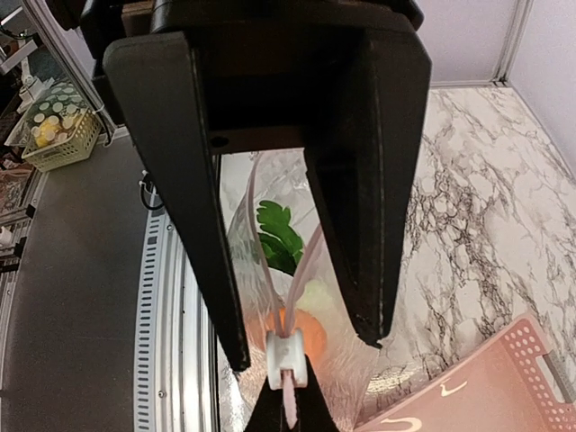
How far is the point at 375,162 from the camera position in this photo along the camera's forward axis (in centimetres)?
7.0

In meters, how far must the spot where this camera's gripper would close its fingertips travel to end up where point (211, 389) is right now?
0.346

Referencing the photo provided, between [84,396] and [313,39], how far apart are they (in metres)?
0.568

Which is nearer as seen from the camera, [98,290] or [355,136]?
[355,136]

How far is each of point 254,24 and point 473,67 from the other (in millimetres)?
802

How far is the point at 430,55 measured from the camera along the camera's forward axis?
1.946ft

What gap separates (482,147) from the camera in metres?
0.499

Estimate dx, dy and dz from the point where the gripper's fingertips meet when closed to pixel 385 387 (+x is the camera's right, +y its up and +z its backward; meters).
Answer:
(0.133, -0.170, -0.245)

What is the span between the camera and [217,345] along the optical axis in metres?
0.401

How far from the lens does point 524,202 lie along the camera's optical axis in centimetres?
42.8

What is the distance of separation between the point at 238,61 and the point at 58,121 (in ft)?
2.667

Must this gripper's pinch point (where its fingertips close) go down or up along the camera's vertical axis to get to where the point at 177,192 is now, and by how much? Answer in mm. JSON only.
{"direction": "up", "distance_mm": 56}

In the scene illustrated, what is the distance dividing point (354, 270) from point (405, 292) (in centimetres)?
35.5

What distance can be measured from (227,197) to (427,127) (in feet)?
1.321

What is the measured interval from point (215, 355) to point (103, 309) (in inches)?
8.83

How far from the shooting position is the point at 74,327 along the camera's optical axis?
0.445 meters

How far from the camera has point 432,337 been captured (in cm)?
35.9

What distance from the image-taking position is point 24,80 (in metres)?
0.888

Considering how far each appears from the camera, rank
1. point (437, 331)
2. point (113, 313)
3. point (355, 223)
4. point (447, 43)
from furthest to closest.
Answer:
point (447, 43) → point (113, 313) → point (437, 331) → point (355, 223)

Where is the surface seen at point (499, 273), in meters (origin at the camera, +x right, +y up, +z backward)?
(0.328, -0.089, -0.382)

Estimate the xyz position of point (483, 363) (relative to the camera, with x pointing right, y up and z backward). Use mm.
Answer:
(272, -200, -322)

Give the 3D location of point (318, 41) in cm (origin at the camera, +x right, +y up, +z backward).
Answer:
(0.9, 4.2, -6.8)

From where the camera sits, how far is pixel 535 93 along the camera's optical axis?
20.26 inches

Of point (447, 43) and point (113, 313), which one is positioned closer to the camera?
point (113, 313)

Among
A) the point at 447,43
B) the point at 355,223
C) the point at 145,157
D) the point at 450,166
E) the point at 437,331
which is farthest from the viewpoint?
the point at 447,43

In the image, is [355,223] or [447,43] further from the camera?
[447,43]

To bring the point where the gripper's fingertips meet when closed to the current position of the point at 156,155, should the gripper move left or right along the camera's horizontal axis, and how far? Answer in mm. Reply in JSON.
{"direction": "left", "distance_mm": 26}
